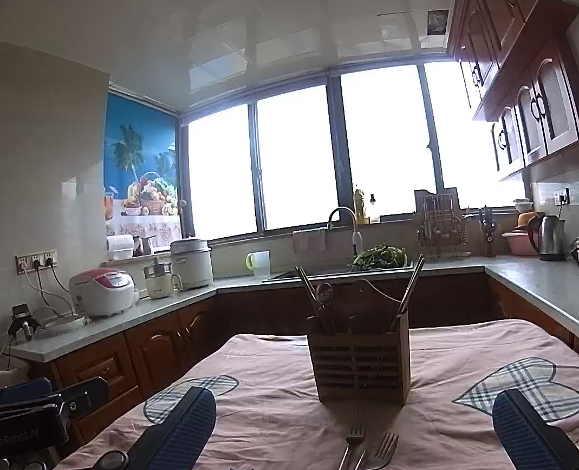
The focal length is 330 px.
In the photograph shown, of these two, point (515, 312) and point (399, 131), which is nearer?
point (515, 312)

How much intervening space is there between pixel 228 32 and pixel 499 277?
1918 millimetres

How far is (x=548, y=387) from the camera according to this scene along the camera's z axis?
13.15 inches

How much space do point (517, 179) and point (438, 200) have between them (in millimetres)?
717

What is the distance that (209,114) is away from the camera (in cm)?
269.8

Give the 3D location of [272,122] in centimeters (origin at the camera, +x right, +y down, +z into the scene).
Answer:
(-16.2, -89.5, 256.0)

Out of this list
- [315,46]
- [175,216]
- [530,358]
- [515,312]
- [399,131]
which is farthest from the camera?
[175,216]

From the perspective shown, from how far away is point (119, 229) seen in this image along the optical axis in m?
2.048

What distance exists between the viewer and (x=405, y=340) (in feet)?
1.460

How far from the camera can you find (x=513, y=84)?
1.210m

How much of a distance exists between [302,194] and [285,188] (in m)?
0.142

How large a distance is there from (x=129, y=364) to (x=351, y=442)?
1.130 m

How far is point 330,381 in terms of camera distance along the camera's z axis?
0.476 meters

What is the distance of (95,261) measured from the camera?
167.6 cm

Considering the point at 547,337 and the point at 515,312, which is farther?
the point at 515,312

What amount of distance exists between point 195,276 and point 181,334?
0.496 meters

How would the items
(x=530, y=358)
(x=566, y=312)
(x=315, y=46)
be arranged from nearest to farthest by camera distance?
1. (x=530, y=358)
2. (x=566, y=312)
3. (x=315, y=46)

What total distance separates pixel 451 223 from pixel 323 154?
3.555ft

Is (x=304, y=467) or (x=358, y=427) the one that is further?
(x=358, y=427)

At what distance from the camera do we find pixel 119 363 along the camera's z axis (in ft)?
3.695

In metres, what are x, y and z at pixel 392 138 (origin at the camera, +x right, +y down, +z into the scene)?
(0.698, -0.703, 2.232)

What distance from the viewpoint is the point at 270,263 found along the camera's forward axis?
2.141 metres

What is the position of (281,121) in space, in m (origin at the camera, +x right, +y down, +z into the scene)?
(-0.085, -0.898, 2.530)
